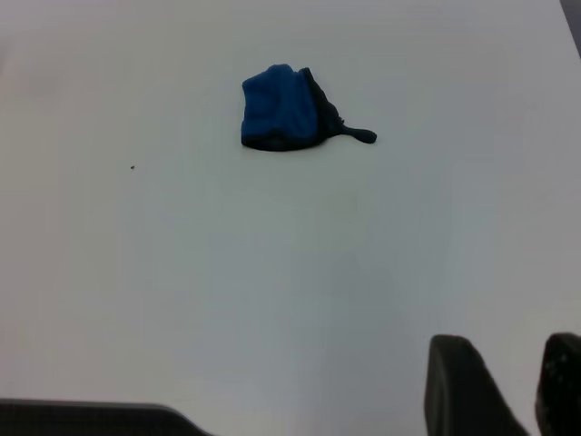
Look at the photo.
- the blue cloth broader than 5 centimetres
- yes
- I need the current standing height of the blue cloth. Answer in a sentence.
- The blue cloth stands 1.8 centimetres high.
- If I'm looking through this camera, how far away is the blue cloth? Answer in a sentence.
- The photo places the blue cloth at a depth of 63.0 centimetres.
